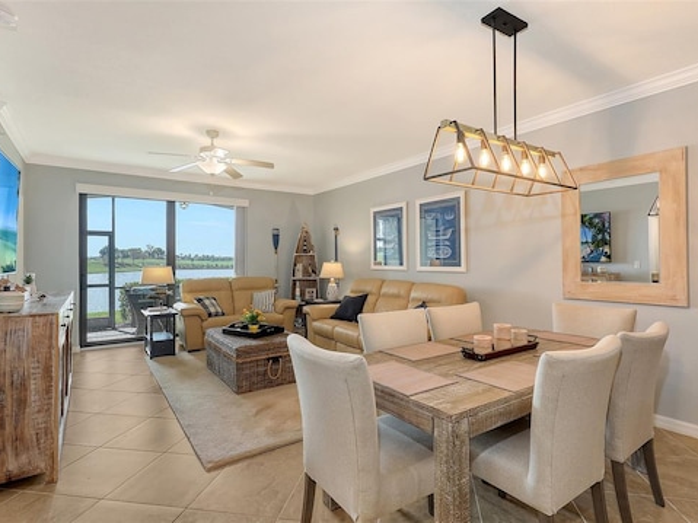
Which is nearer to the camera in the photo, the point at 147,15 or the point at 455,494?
the point at 455,494

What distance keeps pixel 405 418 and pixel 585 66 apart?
2.59m

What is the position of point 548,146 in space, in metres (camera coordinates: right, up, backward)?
(1.81, 1.04, -3.52)

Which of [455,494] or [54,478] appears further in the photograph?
[54,478]

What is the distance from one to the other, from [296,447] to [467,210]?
3.00 metres

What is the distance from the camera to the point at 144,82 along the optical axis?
2891 millimetres

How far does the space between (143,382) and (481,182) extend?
13.3 ft

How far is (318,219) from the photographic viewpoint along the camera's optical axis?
7.14m

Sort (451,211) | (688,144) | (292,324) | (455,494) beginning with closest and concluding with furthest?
(455,494) → (688,144) → (451,211) → (292,324)

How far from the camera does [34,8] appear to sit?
2.08 metres

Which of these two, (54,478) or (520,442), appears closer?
(520,442)

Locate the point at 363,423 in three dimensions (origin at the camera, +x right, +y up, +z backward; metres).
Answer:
(0.05, -0.57, -1.39)

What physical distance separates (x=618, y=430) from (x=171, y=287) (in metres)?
5.82

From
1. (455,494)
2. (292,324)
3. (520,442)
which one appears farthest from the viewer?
(292,324)

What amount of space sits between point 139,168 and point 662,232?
599cm

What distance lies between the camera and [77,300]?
5.36 meters

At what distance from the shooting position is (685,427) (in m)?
2.70

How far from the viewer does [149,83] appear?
115 inches

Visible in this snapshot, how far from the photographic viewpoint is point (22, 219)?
15.9 feet

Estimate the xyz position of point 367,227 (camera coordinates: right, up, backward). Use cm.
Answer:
(28, 50, -587)

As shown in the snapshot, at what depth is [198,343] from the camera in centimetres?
523

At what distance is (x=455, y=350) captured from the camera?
219cm

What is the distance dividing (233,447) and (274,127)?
2.82 meters
